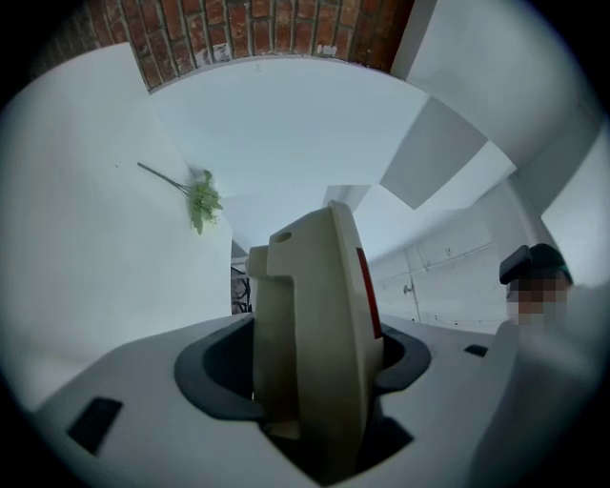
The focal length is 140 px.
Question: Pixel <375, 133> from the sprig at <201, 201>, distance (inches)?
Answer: Around 20 in, point to point.

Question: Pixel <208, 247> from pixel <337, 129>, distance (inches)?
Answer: Around 21 in, point to point.

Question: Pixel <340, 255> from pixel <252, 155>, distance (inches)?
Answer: Around 16 in, point to point.

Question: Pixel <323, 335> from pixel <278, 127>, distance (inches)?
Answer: Around 16 in, point to point.

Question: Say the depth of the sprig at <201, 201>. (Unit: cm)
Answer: Around 36 cm.

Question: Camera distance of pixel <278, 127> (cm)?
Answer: Pixel <278, 127> sits about 28 cm away.

